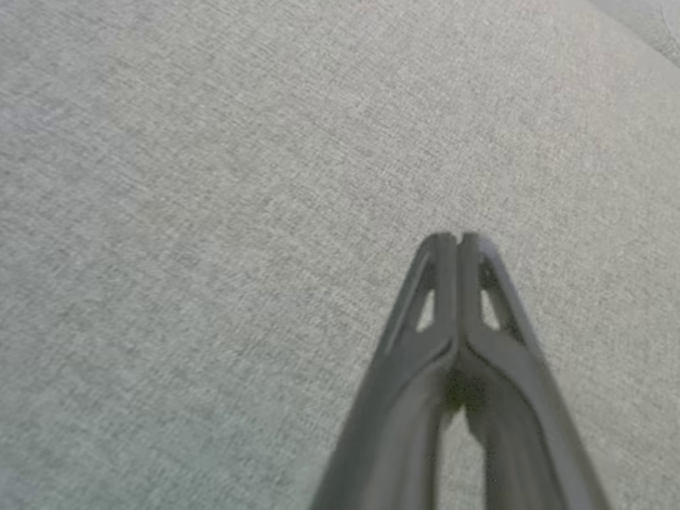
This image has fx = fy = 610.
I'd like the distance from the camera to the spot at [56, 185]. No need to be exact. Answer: 16 cm.
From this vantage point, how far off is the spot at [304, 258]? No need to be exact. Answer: 17 cm.
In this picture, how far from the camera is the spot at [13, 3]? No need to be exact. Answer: 18 cm.
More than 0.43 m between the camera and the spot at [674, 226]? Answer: No.
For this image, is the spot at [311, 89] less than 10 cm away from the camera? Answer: No.
